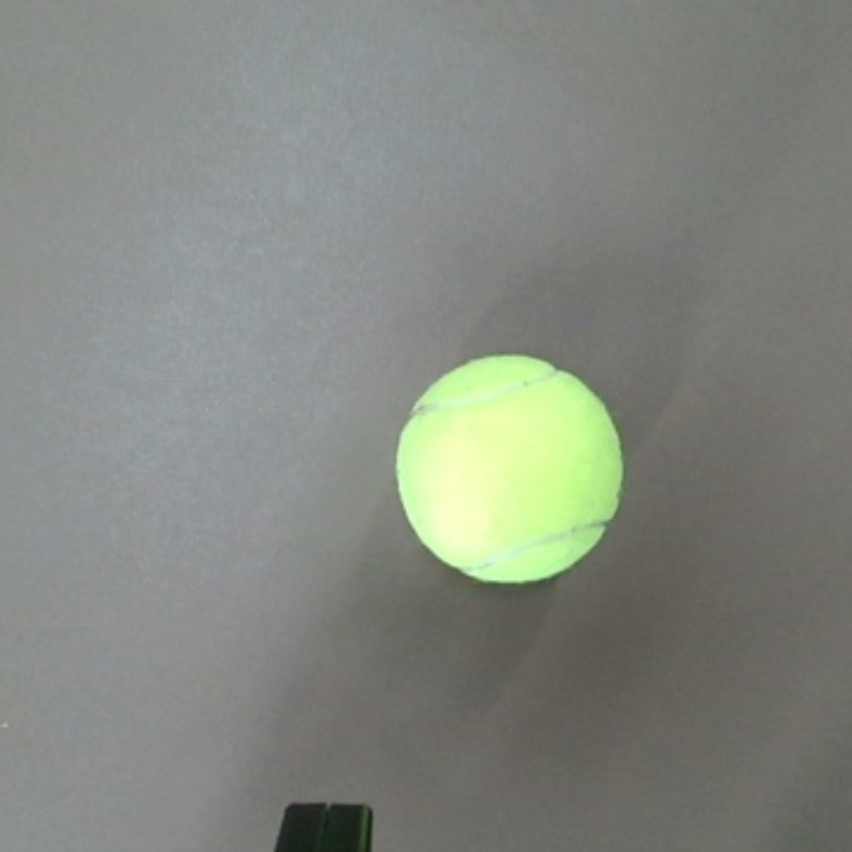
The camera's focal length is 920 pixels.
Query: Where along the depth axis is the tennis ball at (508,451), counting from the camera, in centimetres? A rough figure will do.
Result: 25 centimetres
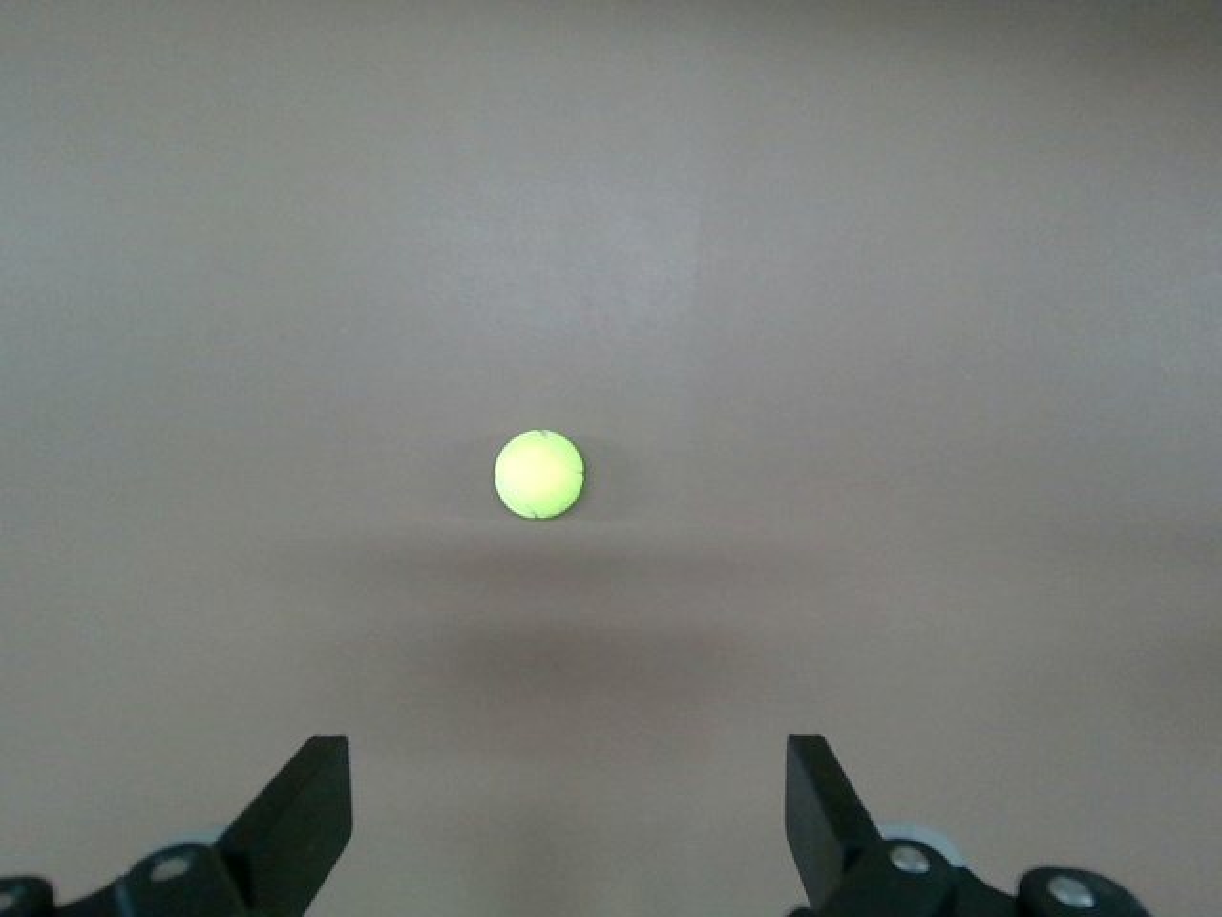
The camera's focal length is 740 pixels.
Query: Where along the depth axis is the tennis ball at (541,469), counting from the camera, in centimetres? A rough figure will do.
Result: 54 centimetres
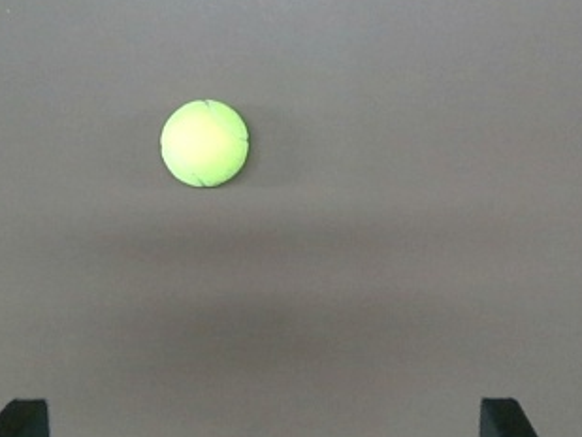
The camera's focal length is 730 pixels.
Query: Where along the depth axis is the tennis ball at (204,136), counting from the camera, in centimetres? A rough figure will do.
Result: 54 centimetres
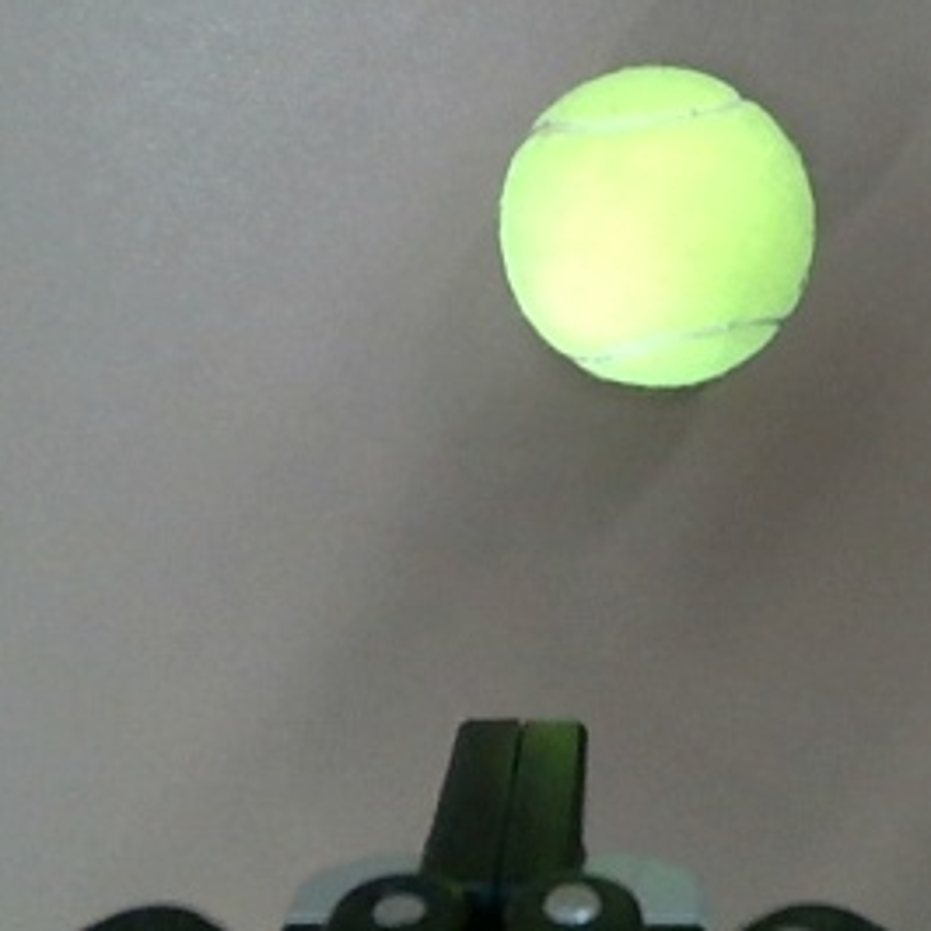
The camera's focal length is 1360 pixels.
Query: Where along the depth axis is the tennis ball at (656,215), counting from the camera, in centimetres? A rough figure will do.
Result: 26 centimetres
